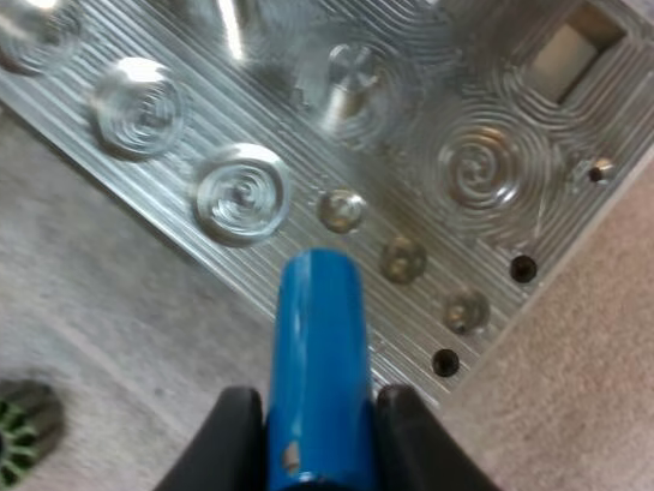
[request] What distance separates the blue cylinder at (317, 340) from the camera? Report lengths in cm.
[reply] 11.4
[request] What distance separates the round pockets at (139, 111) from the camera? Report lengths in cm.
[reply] 28.5
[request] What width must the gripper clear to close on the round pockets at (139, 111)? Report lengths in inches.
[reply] 1.4
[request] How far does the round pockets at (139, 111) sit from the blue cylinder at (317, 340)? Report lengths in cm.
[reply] 19.2
